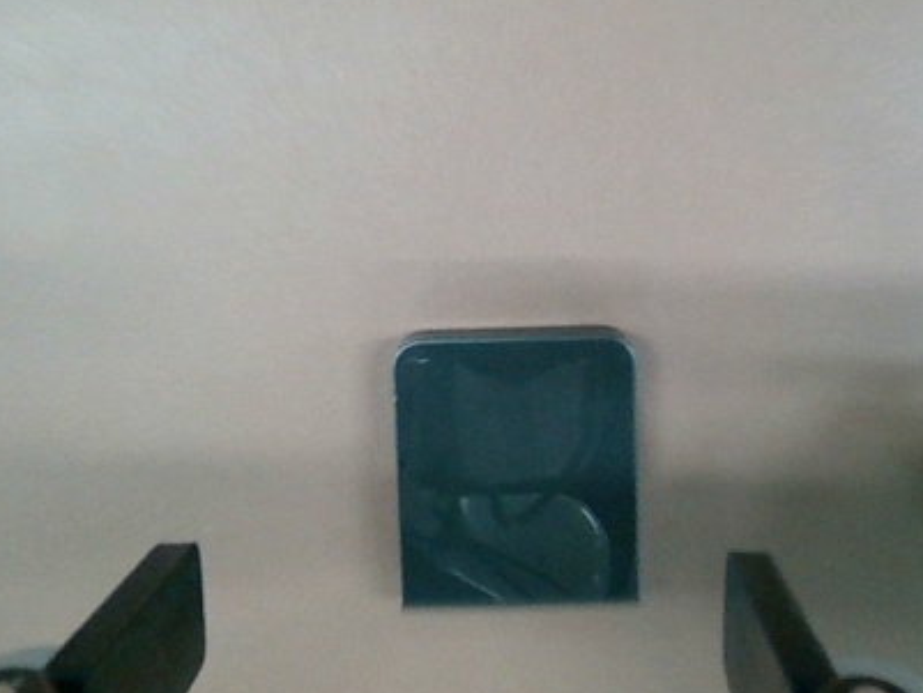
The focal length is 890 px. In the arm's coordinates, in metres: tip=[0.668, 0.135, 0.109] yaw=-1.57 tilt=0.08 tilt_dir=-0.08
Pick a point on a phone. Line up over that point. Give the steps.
Phone: pixel (519, 466)
Going straight down, the gripper lands at: (490, 425)
Gap right in the picture ≈ 0.009 m
Gap up in the picture ≈ -0.013 m
Picture right, in the arm's axes = (cos(yaw), sin(yaw)) = (cos(-1.57), sin(-1.57)) = (0.001, -1.000)
Picture up, in the arm's axes = (-sin(yaw), cos(yaw)) = (1.000, 0.001)
Move = gap right × picture right + gap up × picture up = 0.009 × (0.001, -1.000) + (-0.013) × (1.000, 0.001) = (-0.013, -0.009) m
New position = tip + move = (0.668, 0.135) + (-0.013, -0.009) = (0.655, 0.126) m
Distance to move = √((-0.013)² + (-0.009)²) = 0.016 m
Lined up already (within 0.02 m)? 0.016 < 0.02, so yes
